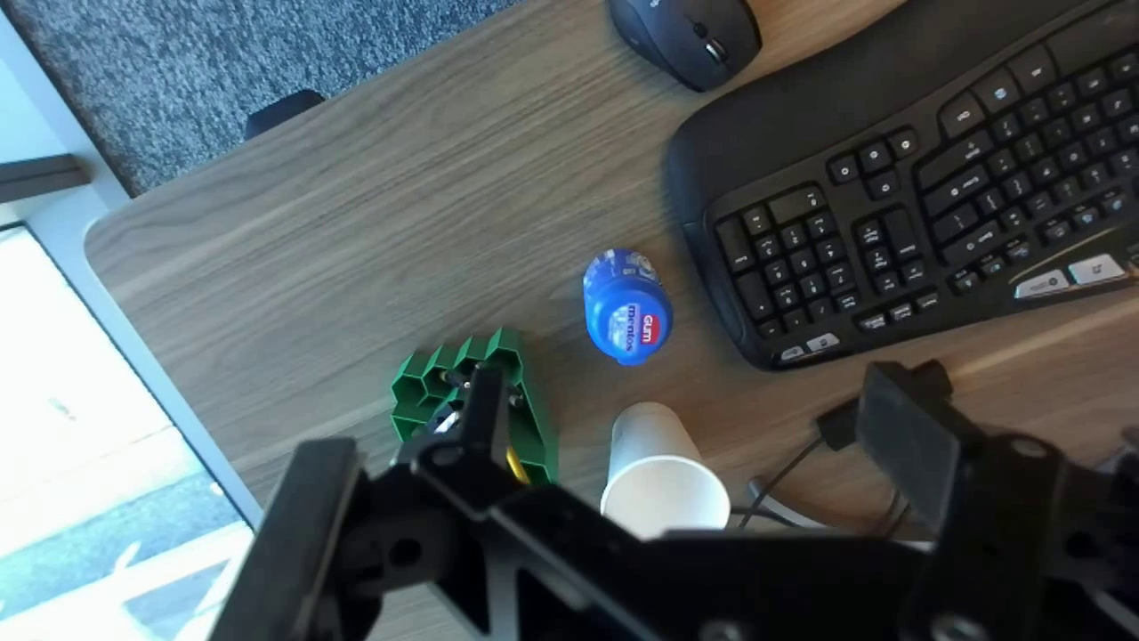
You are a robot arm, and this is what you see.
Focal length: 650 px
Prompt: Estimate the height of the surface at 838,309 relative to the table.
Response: 0.049 m

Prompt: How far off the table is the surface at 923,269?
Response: 0.051 m

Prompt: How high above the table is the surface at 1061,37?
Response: 0.037 m

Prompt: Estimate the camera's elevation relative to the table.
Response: 0.491 m

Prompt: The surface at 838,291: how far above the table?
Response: 0.044 m

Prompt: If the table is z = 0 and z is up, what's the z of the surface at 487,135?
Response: 0.000 m

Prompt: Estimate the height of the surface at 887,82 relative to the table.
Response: 0.023 m

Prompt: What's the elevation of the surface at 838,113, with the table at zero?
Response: 0.024 m

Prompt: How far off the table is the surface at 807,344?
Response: 0.047 m

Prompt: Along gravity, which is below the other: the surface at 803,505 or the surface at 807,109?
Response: the surface at 803,505

